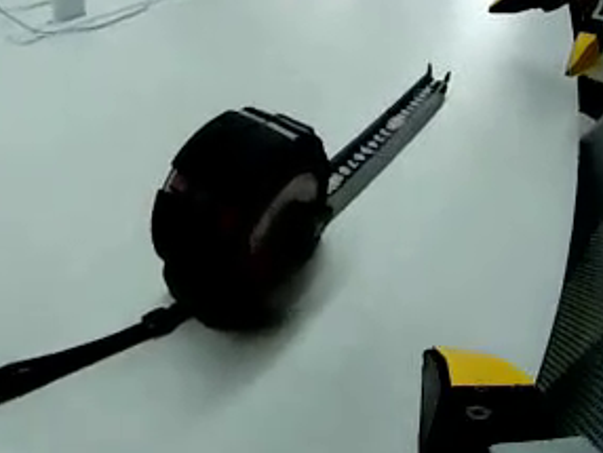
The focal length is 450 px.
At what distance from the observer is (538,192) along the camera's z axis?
1.036ft

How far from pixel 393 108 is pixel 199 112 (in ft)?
0.520

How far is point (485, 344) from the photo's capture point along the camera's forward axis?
21.8cm

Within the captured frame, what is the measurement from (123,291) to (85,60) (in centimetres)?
31.5

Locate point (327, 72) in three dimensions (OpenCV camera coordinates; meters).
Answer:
(0.030, -0.149, 0.424)

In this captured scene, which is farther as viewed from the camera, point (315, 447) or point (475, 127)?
point (475, 127)

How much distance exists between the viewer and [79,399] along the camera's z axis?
164 millimetres

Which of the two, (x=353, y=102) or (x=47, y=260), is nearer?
(x=47, y=260)

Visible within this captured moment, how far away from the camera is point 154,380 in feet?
0.590

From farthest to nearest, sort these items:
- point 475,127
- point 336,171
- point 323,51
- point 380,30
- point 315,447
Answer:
1. point 380,30
2. point 323,51
3. point 475,127
4. point 336,171
5. point 315,447

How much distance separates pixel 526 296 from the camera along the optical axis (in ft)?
0.796

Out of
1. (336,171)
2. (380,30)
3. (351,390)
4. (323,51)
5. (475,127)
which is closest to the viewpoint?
(351,390)

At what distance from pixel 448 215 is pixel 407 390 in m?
0.129

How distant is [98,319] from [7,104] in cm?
26.1

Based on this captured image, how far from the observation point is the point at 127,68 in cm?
39.4

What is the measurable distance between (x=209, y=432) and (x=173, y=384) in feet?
0.092

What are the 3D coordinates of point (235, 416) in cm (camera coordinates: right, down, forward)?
(-2.3, 8.0, 17.5)

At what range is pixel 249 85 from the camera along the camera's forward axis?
38.8 centimetres

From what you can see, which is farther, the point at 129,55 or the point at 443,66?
the point at 443,66

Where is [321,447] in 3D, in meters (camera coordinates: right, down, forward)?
(0.014, 0.092, 0.171)

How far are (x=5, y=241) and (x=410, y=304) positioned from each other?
0.230 metres

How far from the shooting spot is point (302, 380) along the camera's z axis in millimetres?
192

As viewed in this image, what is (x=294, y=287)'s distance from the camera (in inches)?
9.06
